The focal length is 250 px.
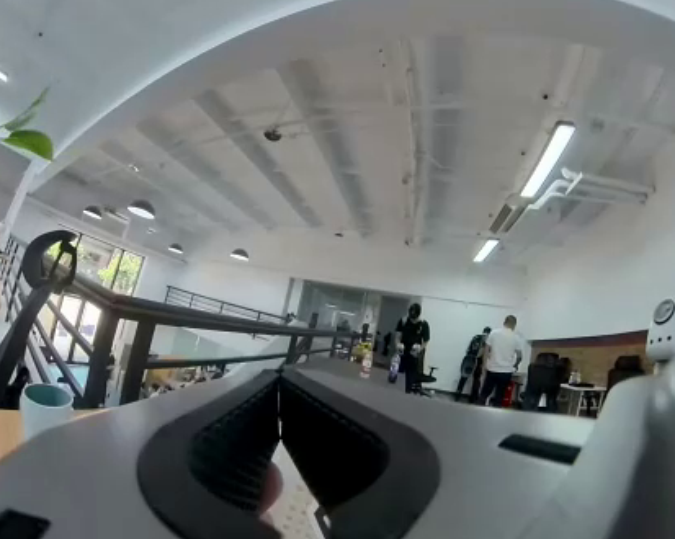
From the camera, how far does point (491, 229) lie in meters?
3.63

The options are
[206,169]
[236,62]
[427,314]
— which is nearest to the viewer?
[236,62]

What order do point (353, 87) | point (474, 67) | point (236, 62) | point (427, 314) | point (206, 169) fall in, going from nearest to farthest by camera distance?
point (236, 62)
point (474, 67)
point (353, 87)
point (206, 169)
point (427, 314)

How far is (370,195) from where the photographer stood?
4.74 meters

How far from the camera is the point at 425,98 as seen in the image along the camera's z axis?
2268mm

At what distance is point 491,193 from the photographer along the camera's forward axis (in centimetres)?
378.8

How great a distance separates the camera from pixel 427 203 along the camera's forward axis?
444.2cm

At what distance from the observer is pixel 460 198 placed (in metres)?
4.13

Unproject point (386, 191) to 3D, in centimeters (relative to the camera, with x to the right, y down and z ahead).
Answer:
(93.8, -142.0, 452.1)

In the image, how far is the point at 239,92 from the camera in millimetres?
2579

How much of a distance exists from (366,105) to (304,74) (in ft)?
2.73

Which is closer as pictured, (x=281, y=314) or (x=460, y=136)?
(x=460, y=136)

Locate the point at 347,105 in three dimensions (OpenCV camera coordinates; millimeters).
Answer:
(199, -2007, 2717)

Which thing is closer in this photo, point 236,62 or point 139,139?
point 236,62

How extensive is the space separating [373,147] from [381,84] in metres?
1.10

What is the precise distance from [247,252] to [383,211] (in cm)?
351.7

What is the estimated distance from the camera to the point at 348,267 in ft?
19.70

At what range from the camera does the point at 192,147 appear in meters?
3.69

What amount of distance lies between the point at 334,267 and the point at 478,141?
403.6 centimetres

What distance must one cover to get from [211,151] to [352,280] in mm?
4141

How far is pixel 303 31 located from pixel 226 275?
5.98 metres

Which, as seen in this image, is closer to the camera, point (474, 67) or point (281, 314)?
point (474, 67)

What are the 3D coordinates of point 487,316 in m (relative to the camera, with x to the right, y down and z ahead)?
(3.393, 1.054, 5.379)
